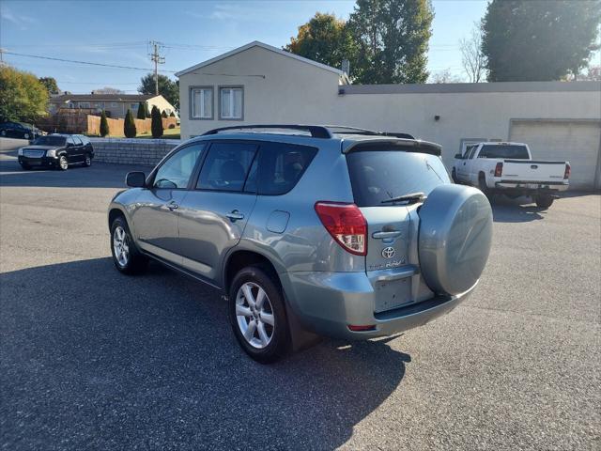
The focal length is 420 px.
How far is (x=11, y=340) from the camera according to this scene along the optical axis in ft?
12.2

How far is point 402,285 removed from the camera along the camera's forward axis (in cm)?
296

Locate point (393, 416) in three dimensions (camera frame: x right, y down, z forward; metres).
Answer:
(0.61, 1.25, 2.78)

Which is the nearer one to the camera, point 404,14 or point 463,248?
point 463,248

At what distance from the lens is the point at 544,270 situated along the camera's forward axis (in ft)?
20.6

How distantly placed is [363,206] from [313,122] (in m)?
18.8

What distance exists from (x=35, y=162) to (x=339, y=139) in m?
21.2

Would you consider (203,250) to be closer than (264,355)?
No

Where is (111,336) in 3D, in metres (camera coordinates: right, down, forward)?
(-1.70, 1.00, 3.80)

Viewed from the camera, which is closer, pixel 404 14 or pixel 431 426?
pixel 431 426

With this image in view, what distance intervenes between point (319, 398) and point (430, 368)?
1.01 meters

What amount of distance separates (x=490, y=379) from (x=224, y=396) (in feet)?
6.60

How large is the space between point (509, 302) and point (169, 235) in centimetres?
393

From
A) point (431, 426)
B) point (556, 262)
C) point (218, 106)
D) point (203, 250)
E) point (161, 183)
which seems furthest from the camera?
point (218, 106)

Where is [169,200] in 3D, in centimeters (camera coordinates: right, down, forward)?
(-137, -26, 444)

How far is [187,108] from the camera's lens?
22547 millimetres

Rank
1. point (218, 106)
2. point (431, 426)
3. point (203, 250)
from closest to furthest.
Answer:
point (431, 426), point (203, 250), point (218, 106)

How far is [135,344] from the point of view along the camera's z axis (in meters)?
3.67

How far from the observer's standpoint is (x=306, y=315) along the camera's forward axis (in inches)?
116

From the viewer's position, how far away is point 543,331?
4.14m

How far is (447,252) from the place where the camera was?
295 centimetres

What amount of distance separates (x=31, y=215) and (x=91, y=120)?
127ft

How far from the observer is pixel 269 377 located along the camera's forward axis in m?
3.22
